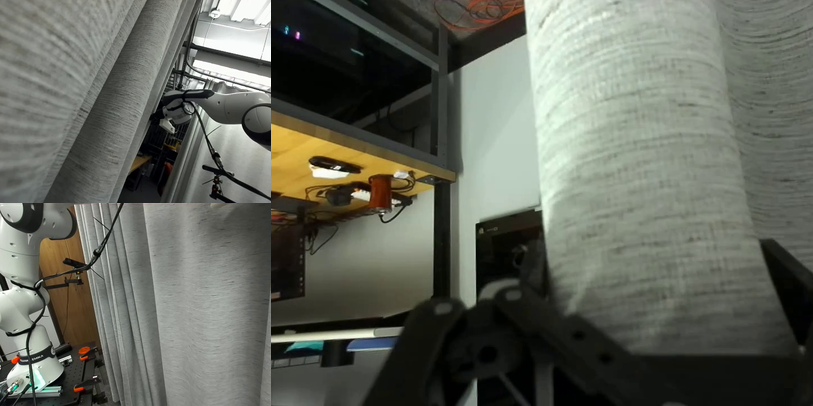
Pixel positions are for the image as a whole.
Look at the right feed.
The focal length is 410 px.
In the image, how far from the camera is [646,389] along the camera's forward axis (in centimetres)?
7.3

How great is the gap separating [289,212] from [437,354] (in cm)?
232.8

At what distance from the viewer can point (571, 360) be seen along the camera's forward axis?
0.086 m

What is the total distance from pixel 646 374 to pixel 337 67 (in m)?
1.857

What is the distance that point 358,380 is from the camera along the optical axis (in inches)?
77.45

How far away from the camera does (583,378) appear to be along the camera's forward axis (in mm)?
82

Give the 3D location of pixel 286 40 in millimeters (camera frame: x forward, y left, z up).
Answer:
(1526, 897, 572)

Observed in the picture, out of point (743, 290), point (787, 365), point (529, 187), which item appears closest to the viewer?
point (787, 365)

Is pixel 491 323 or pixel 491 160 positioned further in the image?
pixel 491 160

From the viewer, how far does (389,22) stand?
1880 mm

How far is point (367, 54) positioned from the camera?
1.793m

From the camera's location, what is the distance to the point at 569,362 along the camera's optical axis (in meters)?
0.086

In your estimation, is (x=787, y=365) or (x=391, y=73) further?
(x=391, y=73)

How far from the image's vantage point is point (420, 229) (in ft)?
6.318

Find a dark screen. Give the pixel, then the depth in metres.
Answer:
(506,237), 1.711 metres

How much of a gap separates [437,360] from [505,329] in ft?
0.080

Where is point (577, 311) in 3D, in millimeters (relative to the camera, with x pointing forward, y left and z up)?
(127, -11, -33)

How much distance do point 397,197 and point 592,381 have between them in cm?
203.1
